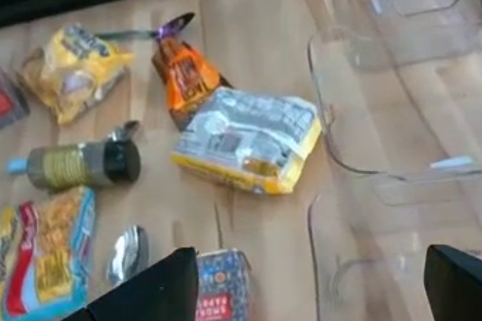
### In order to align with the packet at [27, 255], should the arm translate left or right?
left

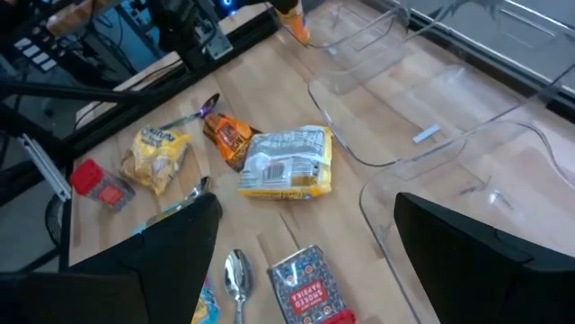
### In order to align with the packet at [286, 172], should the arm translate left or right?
left

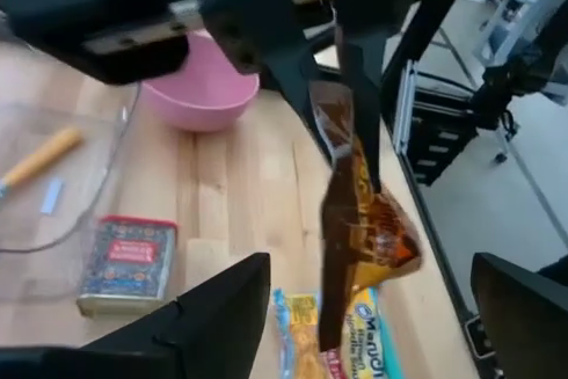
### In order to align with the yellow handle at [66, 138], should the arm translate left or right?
left

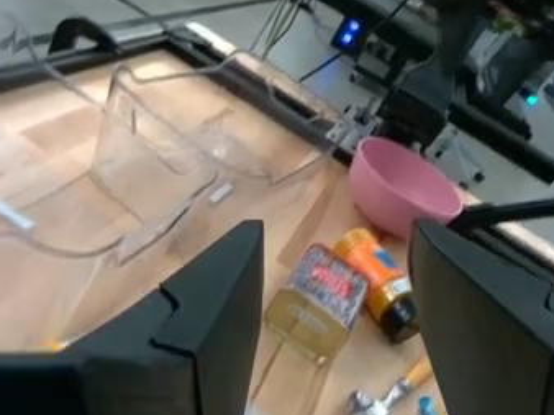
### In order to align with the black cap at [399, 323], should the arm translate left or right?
right

